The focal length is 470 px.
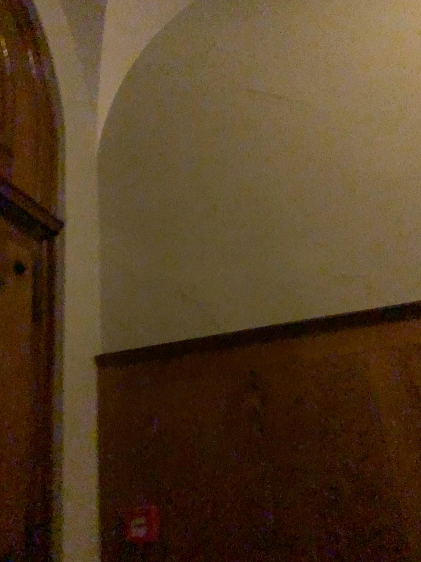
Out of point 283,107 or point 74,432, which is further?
point 283,107

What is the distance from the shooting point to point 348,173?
2.34 metres

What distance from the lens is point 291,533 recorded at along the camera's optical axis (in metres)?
1.86

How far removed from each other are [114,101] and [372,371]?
7.10ft

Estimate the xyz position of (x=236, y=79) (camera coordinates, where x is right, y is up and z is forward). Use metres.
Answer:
(0.16, 1.14, 2.73)

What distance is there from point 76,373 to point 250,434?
0.82 m

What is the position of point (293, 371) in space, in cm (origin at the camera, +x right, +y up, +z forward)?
(37, -42, 207)

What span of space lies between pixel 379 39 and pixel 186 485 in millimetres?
2465

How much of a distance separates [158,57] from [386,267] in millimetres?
1928

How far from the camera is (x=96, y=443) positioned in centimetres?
219

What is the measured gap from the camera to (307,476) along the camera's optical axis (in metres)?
1.91

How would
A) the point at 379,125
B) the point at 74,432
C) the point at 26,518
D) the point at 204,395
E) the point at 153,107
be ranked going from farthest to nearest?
the point at 153,107 > the point at 379,125 > the point at 204,395 > the point at 74,432 > the point at 26,518

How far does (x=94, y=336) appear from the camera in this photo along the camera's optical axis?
236cm

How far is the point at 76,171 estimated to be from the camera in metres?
2.54

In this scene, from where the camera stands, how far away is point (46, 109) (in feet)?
7.96

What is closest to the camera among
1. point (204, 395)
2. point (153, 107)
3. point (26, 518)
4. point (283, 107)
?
point (26, 518)

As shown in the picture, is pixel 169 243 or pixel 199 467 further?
pixel 169 243

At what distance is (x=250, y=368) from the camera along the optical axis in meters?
2.13

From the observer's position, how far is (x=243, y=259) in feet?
7.71

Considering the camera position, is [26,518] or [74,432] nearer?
[26,518]

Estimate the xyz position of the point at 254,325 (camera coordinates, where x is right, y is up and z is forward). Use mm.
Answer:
(215, -239, 2256)

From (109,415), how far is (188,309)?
63cm

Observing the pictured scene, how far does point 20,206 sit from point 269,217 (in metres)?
1.18
